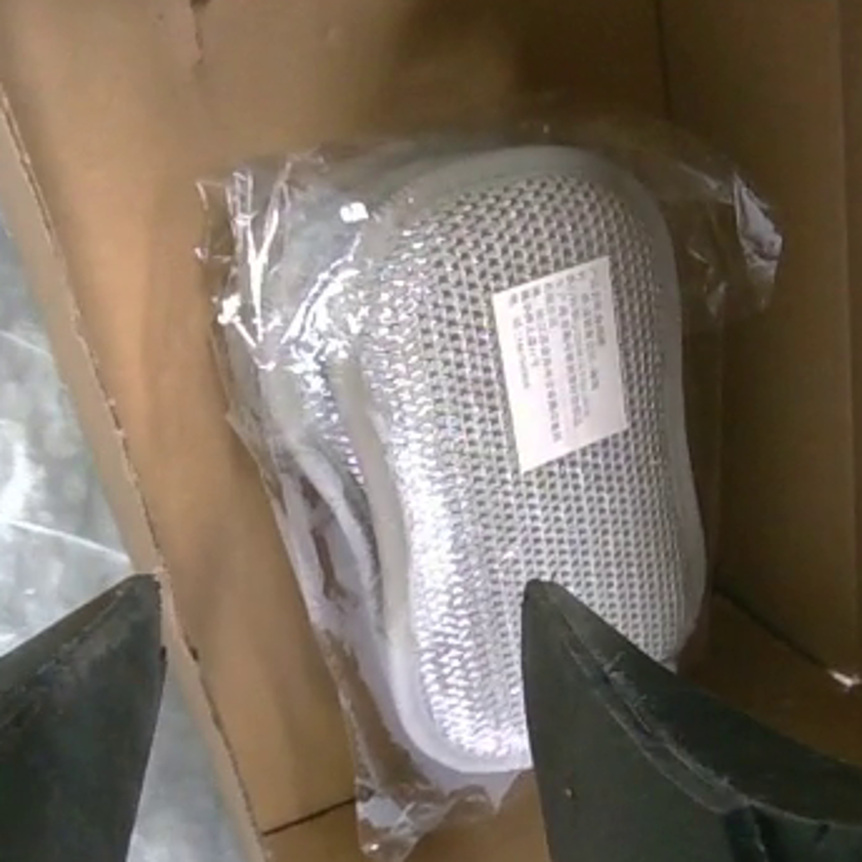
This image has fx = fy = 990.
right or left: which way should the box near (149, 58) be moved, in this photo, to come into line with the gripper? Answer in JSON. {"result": "right"}
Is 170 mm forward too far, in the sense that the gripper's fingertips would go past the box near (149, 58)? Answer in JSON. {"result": true}
